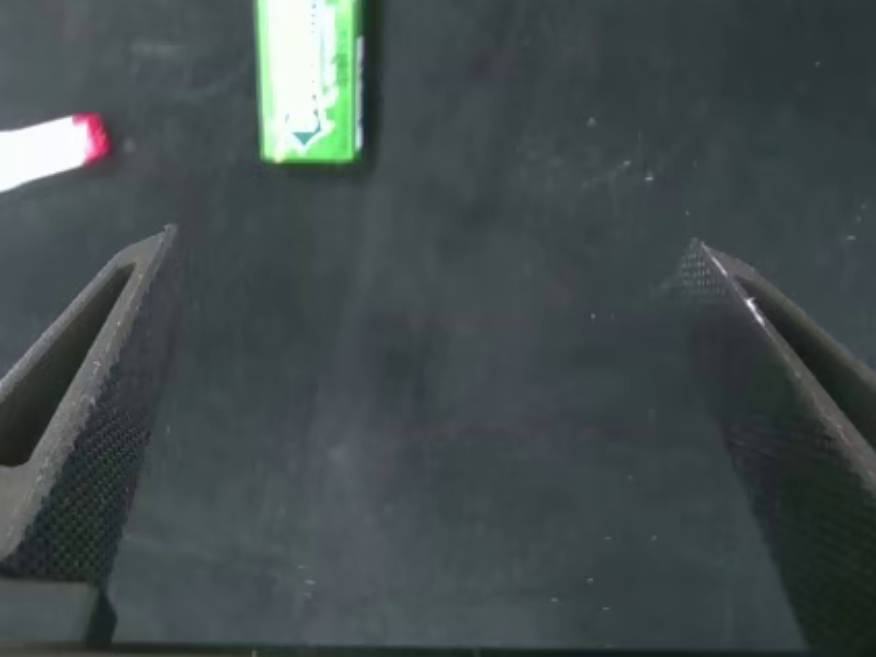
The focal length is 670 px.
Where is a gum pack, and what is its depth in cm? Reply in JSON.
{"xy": [310, 40], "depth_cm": 18.7}
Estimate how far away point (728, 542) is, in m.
0.263
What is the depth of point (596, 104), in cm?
20.8
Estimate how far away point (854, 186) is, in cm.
21.4
